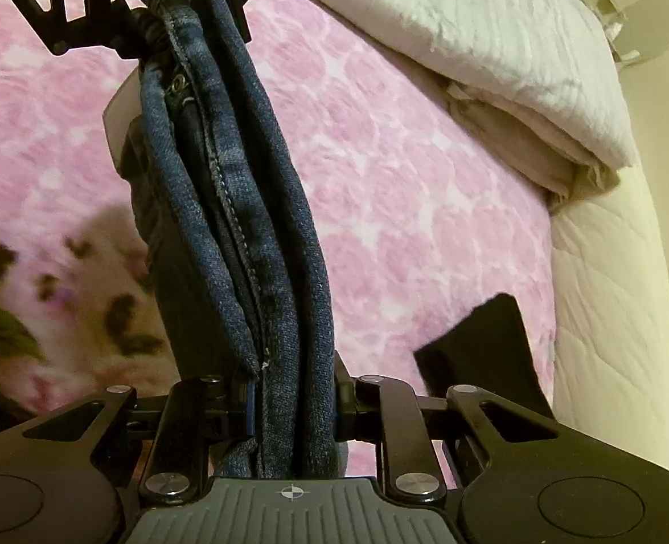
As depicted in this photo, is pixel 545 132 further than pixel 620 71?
No

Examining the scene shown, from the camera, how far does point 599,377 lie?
0.750 metres

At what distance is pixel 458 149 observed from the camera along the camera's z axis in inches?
32.32

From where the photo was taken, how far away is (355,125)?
2.116 ft

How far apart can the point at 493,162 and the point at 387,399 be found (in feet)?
3.059

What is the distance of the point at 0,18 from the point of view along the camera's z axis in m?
0.328

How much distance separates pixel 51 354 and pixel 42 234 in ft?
0.368

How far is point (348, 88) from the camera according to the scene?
67.1 cm

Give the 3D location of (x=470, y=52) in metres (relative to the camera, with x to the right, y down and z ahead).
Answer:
(0.288, -0.435, 0.749)

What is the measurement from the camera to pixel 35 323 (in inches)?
11.78

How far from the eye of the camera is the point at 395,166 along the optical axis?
67.2cm

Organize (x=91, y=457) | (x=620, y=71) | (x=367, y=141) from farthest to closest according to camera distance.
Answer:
(x=620, y=71) → (x=367, y=141) → (x=91, y=457)

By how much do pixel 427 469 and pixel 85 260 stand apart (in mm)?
373

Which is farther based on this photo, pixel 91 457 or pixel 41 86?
pixel 41 86

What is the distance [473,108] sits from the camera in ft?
2.827

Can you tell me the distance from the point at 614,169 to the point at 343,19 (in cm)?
73.3

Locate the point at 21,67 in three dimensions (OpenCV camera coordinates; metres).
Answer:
(-0.344, -0.230, 0.338)

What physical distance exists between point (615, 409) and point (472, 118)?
69.4cm

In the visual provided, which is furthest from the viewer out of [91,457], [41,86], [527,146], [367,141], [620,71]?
[620,71]

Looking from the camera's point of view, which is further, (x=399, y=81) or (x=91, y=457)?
(x=399, y=81)

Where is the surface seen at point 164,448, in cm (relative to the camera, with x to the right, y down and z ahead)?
(-2.9, 3.1, 6.5)

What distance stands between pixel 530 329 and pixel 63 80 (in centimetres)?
87.3

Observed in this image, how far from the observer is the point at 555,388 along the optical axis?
2.654ft
